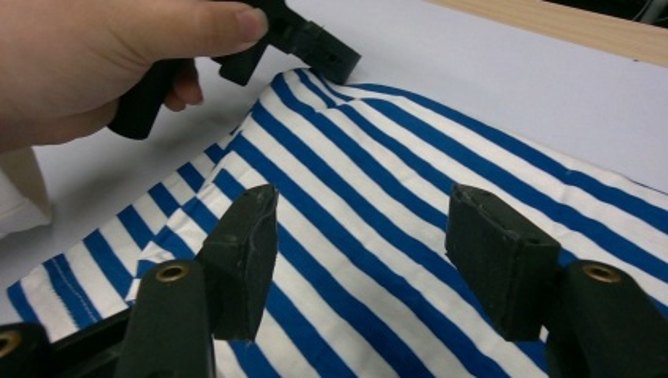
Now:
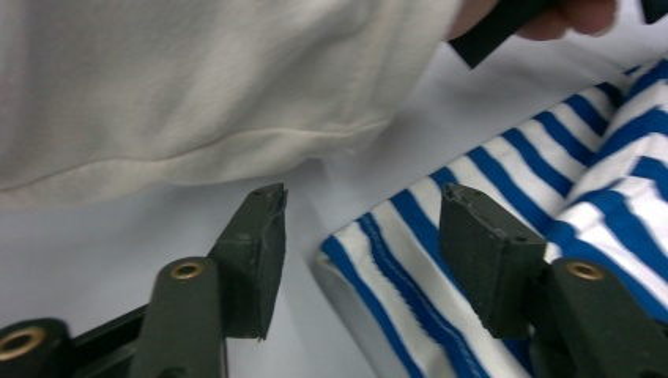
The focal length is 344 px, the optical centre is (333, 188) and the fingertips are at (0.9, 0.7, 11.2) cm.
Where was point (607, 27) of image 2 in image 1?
[200, 100]
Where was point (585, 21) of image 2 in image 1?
[187, 99]
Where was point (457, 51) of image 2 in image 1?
[118, 133]
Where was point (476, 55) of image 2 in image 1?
[142, 130]
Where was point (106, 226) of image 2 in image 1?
out of view
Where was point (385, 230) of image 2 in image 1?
[72, 263]
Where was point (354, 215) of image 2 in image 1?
[47, 258]
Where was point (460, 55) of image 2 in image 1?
[123, 135]
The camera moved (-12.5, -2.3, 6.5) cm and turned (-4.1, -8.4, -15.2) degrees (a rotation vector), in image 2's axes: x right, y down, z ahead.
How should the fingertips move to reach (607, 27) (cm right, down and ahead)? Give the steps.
Match in image 1: (200, 100)
Lens distortion: small
With the camera's turn undone = (200, 100) rotated by (4.1, 8.4, 15.2) degrees = (282, 52)
Shift in x = 282 - 607 = -325 px
Pixels from centre = 282 - 333 = -51 px
Depth = (focal length * move right - pixels from centre * move ahead) / shift = (344 * (-12.5) - (-51) * 6.5) / (-325) = (-4300 - (-331.5)) / (-325) = -3968.5 / (-325) = 12.2 cm
Right of the camera = (x - centre x) * depth / focal length = (607 - 333) * 12.2 / 344 = 9.7 cm
Down from the camera = (y - centre y) * depth / focal length = (27 - 188) * 12.2 / 344 = -5.7 cm
Offset = (right, down, depth) - fingertips = (9.7, -5.7, 12.2) - (0.9, 0.7, 11.2) = (8.8, -6.4, 1.0) cm
Between the fingers? no
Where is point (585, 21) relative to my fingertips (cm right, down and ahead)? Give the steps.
Match in image 1: (187, 99)
Lens distortion: small
With the camera's turn undone = (187, 99) rotated by (4.1, 8.4, 15.2) degrees = (271, 49)
Shift in x = 271 - 585 = -314 px
Pixels from centre = 271 - 333 = -62 px
Depth = (focal length * move right - pixels from centre * move ahead) / shift = (344 * (-12.5) - (-62) * 6.5) / (-314) = (-4300 - (-403)) / (-314) = -3897 / (-314) = 12.4 cm
Right of the camera = (x - centre x) * depth / focal length = (585 - 333) * 12.4 / 344 = 9.1 cm
Down from the camera = (y - centre y) * depth / focal length = (21 - 188) * 12.4 / 344 = -6.0 cm
Offset = (right, down, depth) - fingertips = (9.1, -6.0, 12.4) - (0.9, 0.7, 11.2) = (8.2, -6.7, 1.2) cm
Between the fingers? no
